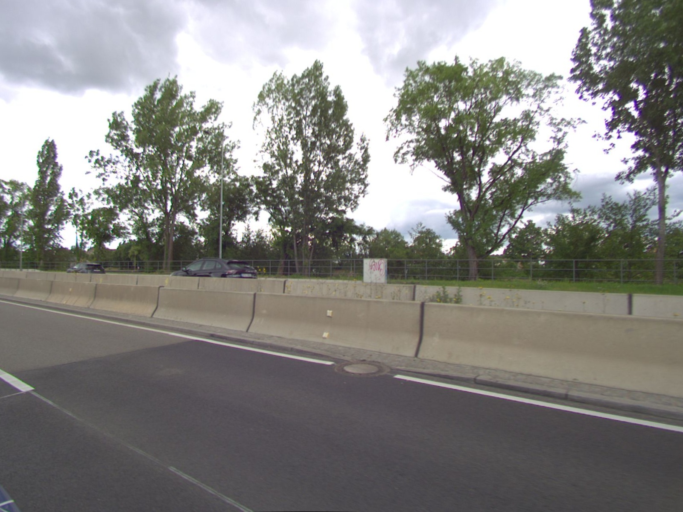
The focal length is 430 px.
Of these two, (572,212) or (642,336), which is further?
(572,212)

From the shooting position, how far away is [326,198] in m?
34.9

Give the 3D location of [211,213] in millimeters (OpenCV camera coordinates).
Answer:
(-15367, -4932, 49294)

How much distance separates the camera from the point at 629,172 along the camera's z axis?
1005 inches

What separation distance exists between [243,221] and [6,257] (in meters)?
59.5

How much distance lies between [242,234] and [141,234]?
12651 millimetres

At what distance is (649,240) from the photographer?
27319mm

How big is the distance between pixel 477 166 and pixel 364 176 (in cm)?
1109

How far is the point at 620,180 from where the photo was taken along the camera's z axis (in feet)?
83.1

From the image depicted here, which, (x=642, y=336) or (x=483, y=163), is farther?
(x=483, y=163)

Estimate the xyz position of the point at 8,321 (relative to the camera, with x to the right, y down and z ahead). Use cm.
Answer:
(-731, 140, 882)

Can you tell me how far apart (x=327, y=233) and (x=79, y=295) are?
24.3 meters

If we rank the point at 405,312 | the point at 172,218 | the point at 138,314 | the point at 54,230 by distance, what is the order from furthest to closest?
the point at 54,230, the point at 172,218, the point at 138,314, the point at 405,312

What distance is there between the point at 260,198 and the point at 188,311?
99.4 ft

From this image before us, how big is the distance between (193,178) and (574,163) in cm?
3213

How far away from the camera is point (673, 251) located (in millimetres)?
25051

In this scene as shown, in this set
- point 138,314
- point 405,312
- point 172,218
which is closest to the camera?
point 405,312

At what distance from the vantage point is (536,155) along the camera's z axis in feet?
105

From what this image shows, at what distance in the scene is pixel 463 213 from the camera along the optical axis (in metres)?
29.3

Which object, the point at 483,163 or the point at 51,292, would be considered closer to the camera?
the point at 51,292

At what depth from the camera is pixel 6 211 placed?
71.4 meters

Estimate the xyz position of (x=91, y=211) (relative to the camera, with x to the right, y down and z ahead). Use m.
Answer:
(-33.51, -5.78, 54.75)

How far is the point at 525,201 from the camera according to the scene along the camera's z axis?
102 feet
